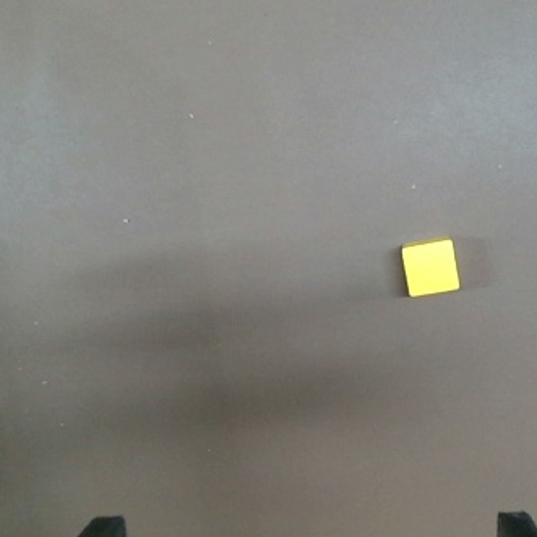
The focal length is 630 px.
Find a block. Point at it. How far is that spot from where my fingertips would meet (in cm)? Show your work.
Where the fingertips would meet: at (313, 524), depth ≈ 16.4 cm
Block: at (432, 270), depth ≈ 62.8 cm
Forward = object depth - fingertip depth = 62.8 - 16.4 = 46.4 cm
Right of the fingertips ≈ 8.8 cm
Down from the fingertips ≈ -8.6 cm
Straight-line distance = √(forward² + right² + down²) = √(46.4² + 8.8² + (-8.6)²) = 48.0 cm
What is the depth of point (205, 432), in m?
0.72
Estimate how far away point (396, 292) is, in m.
0.67
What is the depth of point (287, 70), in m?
0.64
